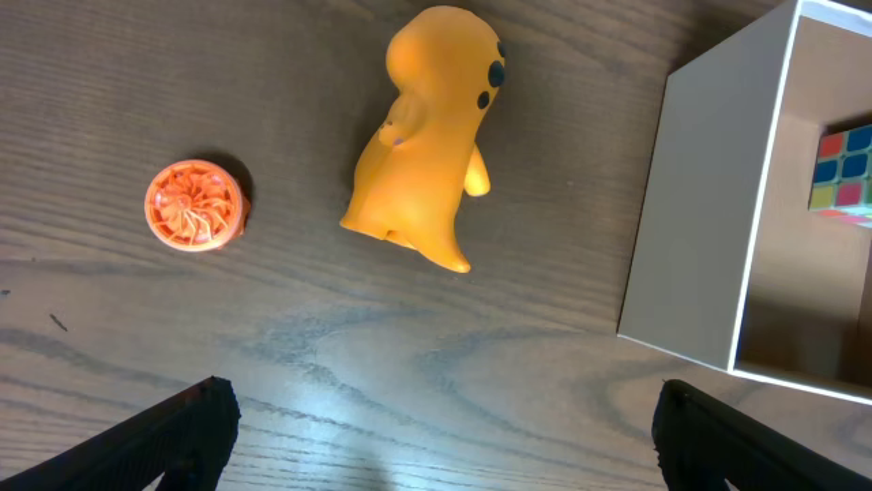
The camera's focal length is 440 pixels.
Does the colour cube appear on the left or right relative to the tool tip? Right
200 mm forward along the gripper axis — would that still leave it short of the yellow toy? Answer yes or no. No
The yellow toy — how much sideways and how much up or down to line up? Left 10 mm; up 11 mm
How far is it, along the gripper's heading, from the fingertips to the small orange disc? 160 mm
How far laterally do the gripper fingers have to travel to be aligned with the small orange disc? Left 135 mm
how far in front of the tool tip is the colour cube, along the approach 210 mm
